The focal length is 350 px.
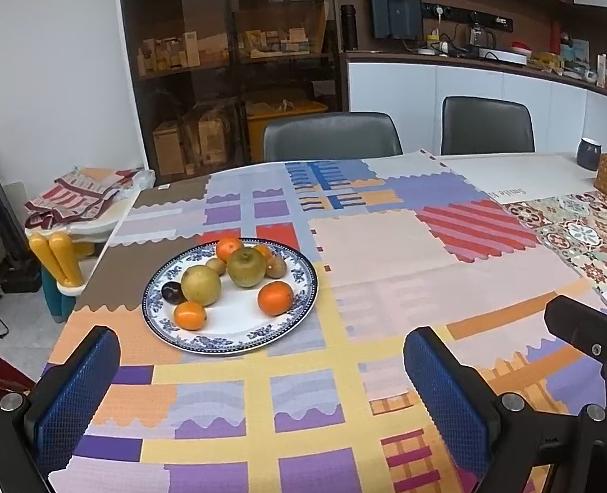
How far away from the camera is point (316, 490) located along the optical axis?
220mm

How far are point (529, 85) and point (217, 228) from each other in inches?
64.66

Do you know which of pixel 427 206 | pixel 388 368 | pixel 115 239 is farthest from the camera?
pixel 427 206

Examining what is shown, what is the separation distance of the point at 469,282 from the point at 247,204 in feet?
1.360

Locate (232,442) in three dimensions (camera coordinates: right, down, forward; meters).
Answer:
(-0.056, 0.168, 0.256)

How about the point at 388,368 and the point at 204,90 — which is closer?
the point at 388,368

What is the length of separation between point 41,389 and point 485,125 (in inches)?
47.78

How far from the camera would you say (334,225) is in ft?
1.846

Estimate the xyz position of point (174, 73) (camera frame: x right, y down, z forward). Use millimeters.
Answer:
(-508, -704, 1207)

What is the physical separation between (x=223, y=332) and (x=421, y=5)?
5.951ft

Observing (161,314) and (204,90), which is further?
(204,90)

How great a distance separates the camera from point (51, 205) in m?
1.184

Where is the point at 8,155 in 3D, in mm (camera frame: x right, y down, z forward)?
(-1641, -502, 1365)

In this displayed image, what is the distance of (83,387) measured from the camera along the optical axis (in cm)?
7.5

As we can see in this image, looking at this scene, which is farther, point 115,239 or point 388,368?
point 115,239

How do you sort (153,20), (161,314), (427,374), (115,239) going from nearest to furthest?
(427,374), (161,314), (115,239), (153,20)

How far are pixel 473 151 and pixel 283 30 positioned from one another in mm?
931

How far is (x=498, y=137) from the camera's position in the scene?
0.979m

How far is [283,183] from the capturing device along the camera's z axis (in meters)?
0.724

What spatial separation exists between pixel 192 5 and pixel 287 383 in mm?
1381

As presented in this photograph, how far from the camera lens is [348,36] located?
4.325ft

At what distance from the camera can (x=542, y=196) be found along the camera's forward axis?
2.092 ft

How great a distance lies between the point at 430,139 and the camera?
1.357 metres
